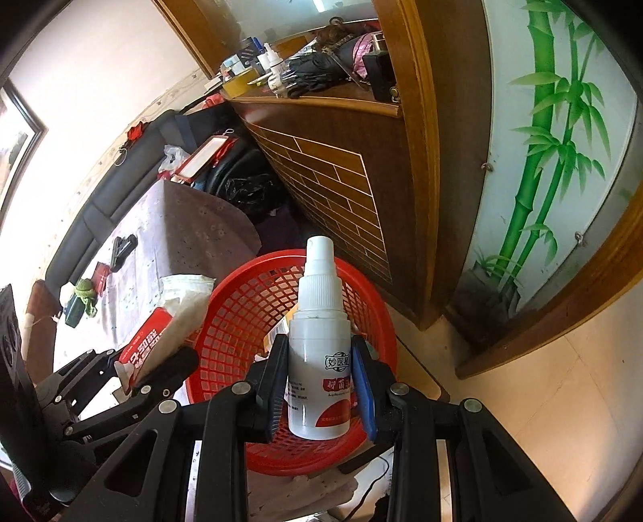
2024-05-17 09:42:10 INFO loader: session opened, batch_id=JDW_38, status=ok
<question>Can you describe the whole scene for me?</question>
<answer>A black gripper holds a white bottle above a red basket in a cluttered room. To the left is a cloth-covered surface with various items on it beside a black padded seat, and behind the basket is a wooden cabinet with more things on top. On the right, a wood-framed panel is decorated with green bamboo.</answer>
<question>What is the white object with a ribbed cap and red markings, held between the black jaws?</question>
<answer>A white plastic bottle</answer>
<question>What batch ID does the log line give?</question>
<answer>The batch ID in the log line is JDW_38.</answer>
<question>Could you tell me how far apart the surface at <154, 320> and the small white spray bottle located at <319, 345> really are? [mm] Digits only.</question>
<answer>119</answer>
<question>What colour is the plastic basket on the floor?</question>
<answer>The plastic basket is red.</answer>
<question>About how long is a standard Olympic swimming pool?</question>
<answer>50 metres</answer>
